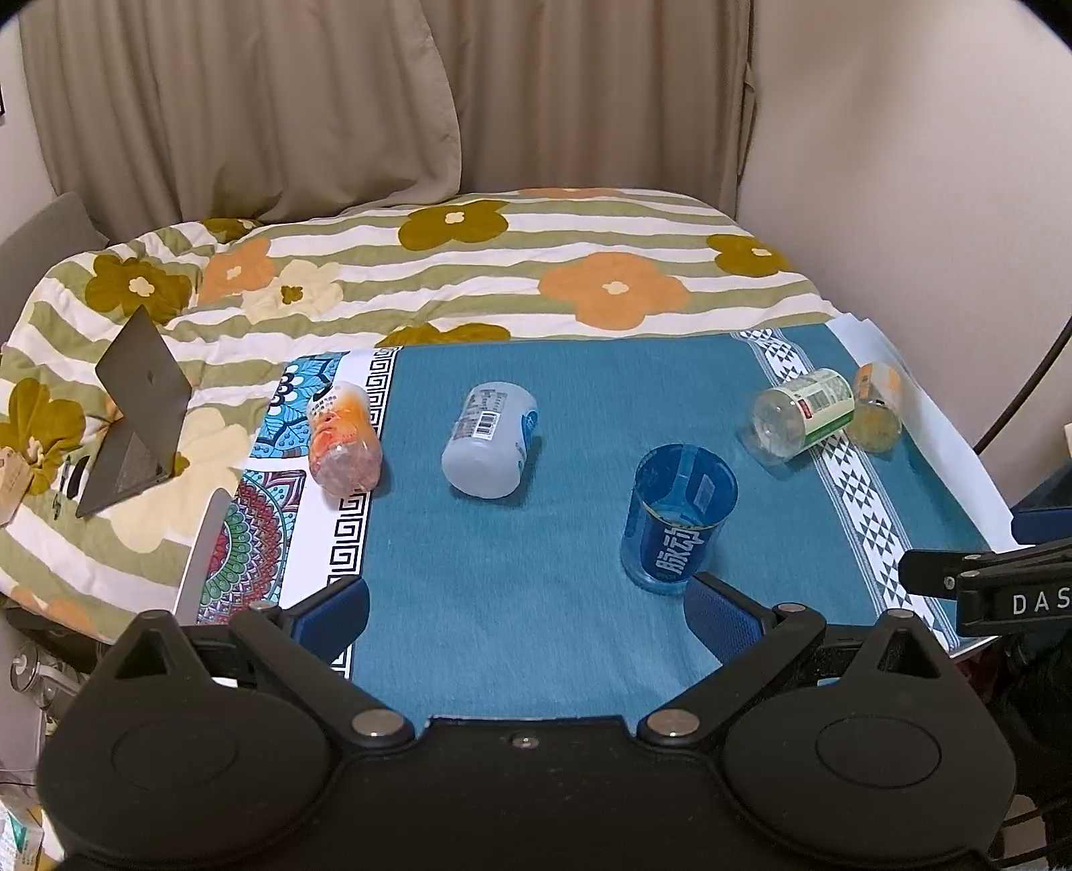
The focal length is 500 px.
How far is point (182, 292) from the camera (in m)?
1.02
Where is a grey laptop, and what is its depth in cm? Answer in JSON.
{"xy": [139, 373], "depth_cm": 61.5}
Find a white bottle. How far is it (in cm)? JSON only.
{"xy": [486, 455], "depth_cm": 35.3}
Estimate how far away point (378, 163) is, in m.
1.22
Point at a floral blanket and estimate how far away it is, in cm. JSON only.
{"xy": [240, 297], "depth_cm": 98.6}
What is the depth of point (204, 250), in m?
1.15
